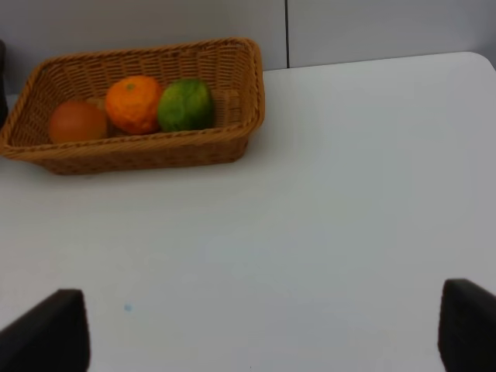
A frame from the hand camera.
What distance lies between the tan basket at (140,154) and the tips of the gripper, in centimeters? approx. 41.6 centimeters
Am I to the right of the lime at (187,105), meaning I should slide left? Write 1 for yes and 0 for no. 1
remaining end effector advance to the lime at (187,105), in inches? approx. 16.4 inches
